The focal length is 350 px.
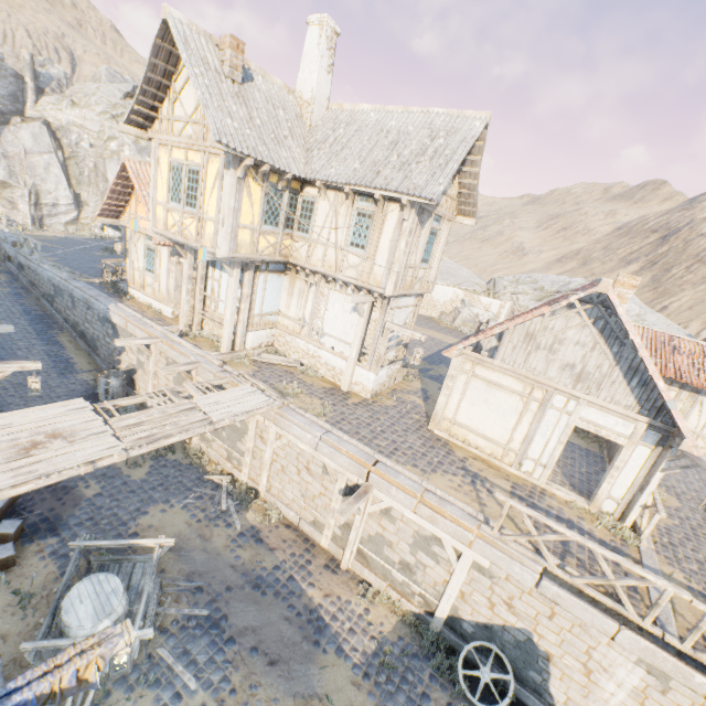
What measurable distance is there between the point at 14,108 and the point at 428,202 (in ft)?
171

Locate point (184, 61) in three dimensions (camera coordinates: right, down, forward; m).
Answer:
(-4.46, -7.74, 9.37)

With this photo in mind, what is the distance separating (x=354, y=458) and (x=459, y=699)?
568 cm

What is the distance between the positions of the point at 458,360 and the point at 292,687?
9085 mm

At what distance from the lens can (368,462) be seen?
9461mm

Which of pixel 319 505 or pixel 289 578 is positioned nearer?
pixel 289 578

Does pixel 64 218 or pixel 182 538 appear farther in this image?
pixel 64 218

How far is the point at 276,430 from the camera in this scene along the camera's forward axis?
35.9ft

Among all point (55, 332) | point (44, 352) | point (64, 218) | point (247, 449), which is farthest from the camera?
point (64, 218)

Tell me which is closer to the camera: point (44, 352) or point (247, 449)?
point (247, 449)

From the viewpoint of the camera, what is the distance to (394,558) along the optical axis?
31.2 ft

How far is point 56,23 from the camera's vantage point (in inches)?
2648

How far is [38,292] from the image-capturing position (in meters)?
19.5

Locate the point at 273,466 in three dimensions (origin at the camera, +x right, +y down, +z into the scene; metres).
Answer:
(-2.61, 3.69, 11.51)

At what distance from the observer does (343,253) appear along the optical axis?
12.3 metres

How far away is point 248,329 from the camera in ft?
46.5

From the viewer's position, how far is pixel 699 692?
6242 mm

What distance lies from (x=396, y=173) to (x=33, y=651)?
44.2 ft

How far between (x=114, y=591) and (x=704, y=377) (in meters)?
21.3

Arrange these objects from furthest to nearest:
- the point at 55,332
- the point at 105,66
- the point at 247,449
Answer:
the point at 105,66 → the point at 55,332 → the point at 247,449

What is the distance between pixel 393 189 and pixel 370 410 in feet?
23.7

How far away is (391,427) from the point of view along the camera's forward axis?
1174 centimetres

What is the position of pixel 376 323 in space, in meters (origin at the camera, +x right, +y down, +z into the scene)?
(0.86, -1.06, 12.80)
